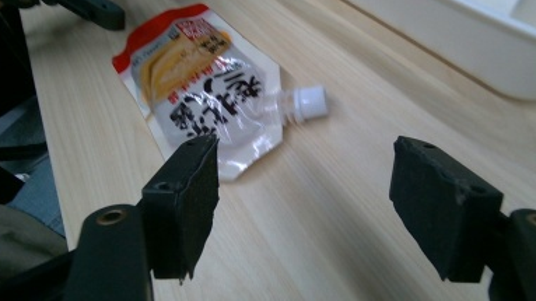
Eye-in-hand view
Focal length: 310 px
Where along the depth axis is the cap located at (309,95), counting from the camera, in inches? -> 6.8 inches.
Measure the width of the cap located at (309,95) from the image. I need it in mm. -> Around 17 millimeters, I'd say.
